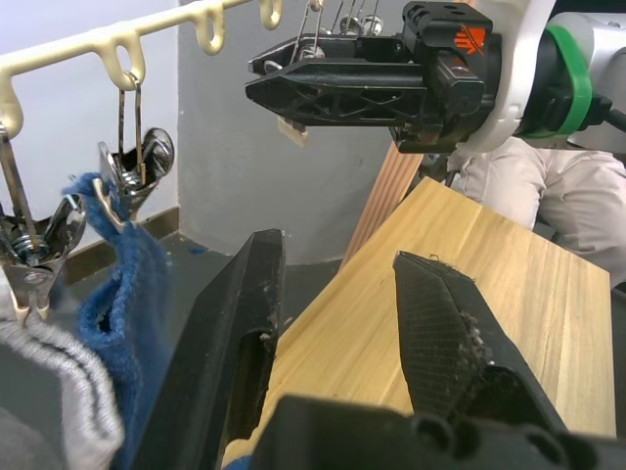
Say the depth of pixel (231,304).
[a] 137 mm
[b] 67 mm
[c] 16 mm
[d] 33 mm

b

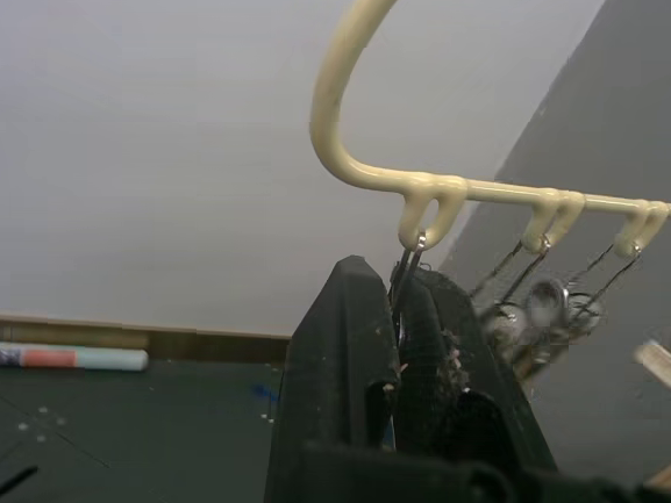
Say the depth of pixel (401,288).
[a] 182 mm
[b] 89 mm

b

